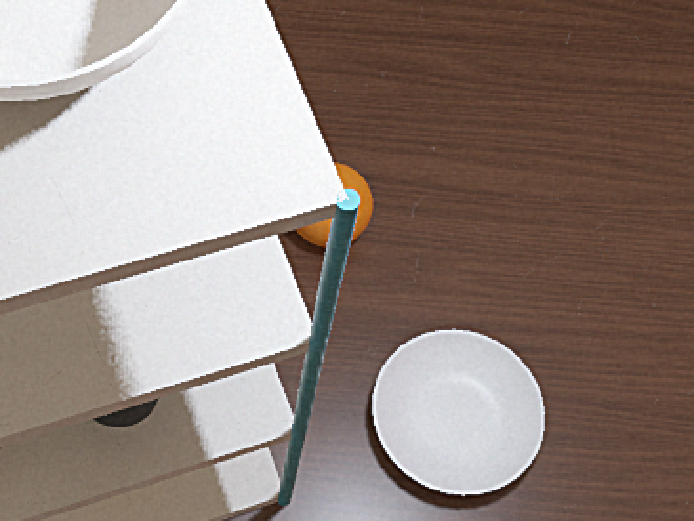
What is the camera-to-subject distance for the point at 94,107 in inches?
23.69

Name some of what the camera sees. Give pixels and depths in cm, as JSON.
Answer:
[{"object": "bowl", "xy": [458, 413], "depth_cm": 113.3}]

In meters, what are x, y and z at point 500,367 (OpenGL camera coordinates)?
(0.140, -0.098, -1.143)

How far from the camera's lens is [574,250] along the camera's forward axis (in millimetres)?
1224

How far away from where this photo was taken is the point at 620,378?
3.836 ft

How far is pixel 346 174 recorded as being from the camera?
1154mm

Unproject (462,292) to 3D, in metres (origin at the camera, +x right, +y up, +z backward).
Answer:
(0.110, -0.031, -1.191)

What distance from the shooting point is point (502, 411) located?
3.729 ft

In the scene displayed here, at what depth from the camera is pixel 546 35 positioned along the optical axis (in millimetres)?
1336

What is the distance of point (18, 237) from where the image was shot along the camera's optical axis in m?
0.567

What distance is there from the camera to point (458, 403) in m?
1.137
